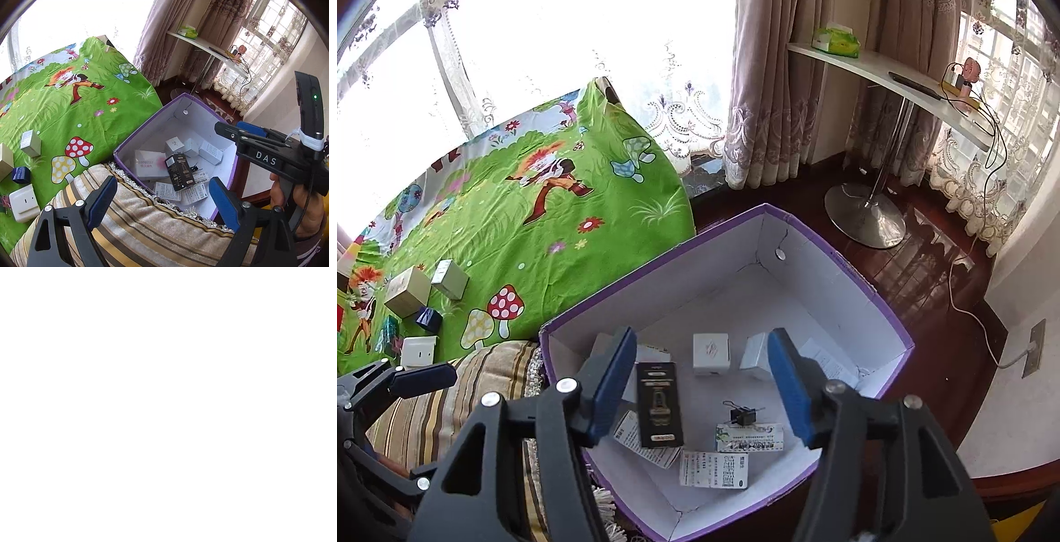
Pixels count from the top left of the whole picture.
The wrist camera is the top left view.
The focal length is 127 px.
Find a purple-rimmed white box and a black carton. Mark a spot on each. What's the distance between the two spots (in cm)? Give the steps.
Purple-rimmed white box: at (144, 131), depth ≈ 30.6 cm
Black carton: at (180, 172), depth ≈ 29.2 cm
Offset across the image ≈ 13.0 cm
Depth offset = 30.6 - 29.2 = 1.4 cm
Total distance = √(offset across the image² + depth offset²) = √(13.0² + 1.4²) = 13.1 cm
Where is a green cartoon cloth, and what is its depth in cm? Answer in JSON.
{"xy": [82, 115], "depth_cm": 25.3}
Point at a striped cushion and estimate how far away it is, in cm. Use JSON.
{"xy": [164, 236], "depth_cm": 10.3}
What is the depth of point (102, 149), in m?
0.229
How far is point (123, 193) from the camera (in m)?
0.151
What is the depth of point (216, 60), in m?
1.170
